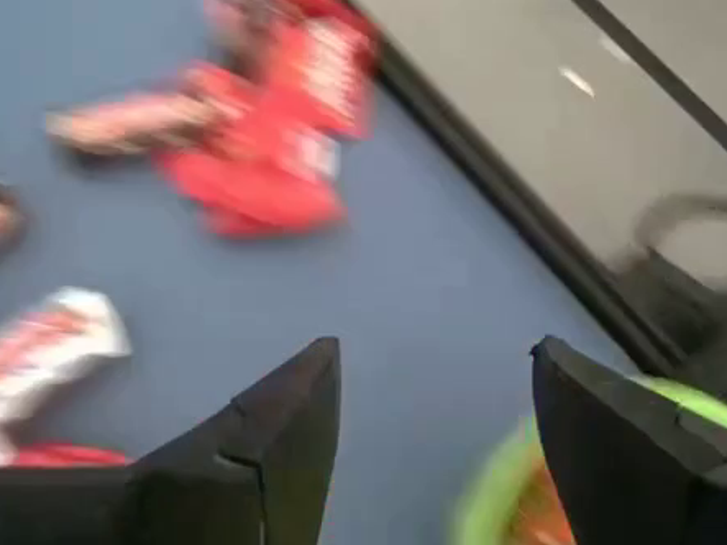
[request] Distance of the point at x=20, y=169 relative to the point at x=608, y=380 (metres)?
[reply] approx 0.352 m
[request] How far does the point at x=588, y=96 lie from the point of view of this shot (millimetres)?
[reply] Around 1412 mm.
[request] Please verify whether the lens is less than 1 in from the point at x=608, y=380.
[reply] Nope.
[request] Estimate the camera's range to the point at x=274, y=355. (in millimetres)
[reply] Maybe 303 mm.
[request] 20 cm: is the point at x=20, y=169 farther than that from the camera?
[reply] Yep.
